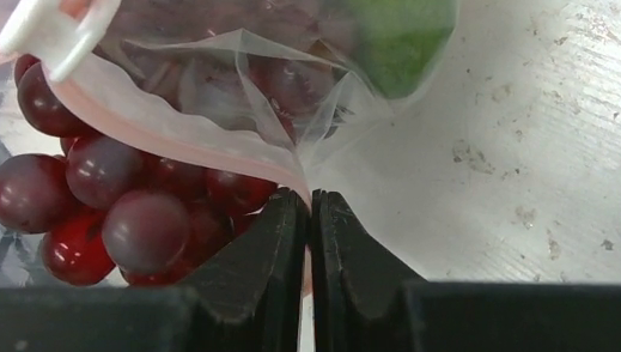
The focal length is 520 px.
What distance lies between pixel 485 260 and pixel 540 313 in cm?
21.4

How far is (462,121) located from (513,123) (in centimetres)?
2.4

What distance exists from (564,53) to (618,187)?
0.195ft

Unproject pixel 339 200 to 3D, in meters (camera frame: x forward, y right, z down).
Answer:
(0.131, 0.007, 0.006)

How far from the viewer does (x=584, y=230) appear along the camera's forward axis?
21.0cm

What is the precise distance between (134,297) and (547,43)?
0.226 m

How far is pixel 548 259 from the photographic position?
8.62 inches

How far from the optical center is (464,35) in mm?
240

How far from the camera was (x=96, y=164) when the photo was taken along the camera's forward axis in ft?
0.395

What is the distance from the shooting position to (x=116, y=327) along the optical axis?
3.3 cm

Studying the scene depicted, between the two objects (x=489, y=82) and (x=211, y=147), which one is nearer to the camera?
(x=211, y=147)

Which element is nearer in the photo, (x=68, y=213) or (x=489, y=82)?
(x=68, y=213)

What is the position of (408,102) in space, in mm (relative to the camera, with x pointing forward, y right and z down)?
(247, 47, -36)

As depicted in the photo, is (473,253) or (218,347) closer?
(218,347)

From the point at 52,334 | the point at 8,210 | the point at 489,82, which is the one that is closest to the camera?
the point at 52,334

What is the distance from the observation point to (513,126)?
8.94 inches

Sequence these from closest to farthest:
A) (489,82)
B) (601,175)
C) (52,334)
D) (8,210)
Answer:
(52,334) < (8,210) < (601,175) < (489,82)

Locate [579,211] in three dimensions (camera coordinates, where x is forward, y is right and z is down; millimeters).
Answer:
(212, 110, 14)

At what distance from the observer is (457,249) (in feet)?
0.798

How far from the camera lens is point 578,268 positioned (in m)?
0.212

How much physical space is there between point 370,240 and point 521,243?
0.485 feet

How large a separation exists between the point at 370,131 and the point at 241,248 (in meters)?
0.183

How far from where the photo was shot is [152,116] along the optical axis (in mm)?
124
